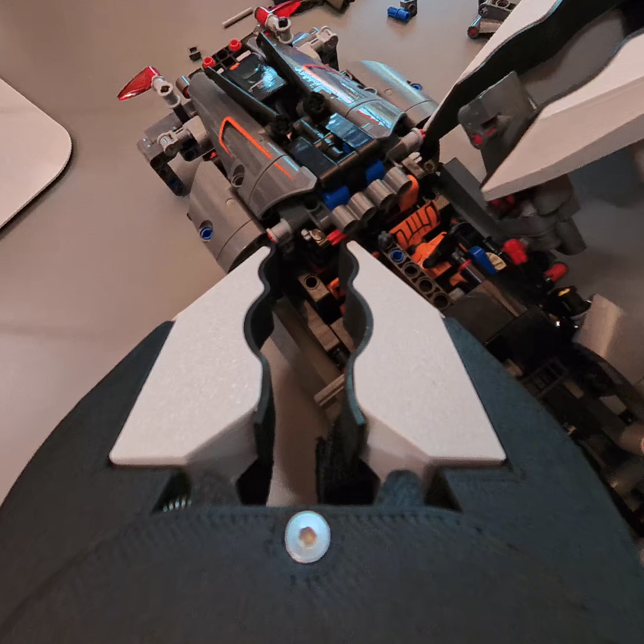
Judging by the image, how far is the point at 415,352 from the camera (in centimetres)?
8.6

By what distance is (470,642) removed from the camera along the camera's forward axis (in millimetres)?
45

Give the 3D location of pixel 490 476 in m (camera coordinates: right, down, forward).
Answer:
(0.027, 0.025, 0.064)

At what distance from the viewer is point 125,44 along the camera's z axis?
0.239 metres

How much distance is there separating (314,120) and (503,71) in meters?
0.070

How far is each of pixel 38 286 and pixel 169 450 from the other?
190 millimetres

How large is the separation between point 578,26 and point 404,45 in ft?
0.404

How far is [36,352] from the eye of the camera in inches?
7.33

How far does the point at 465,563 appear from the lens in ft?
0.168

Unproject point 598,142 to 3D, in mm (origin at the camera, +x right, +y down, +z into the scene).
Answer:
(76, -51, 98)

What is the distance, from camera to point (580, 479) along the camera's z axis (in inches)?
2.53

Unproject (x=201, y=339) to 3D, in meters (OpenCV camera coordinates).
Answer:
(-0.029, 0.003, 0.088)

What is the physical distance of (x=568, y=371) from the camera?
0.126 metres

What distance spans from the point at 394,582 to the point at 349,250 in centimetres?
9.2

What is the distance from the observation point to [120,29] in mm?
244

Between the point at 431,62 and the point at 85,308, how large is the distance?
0.245 metres

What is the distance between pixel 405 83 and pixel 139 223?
157 millimetres

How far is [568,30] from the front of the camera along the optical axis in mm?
118
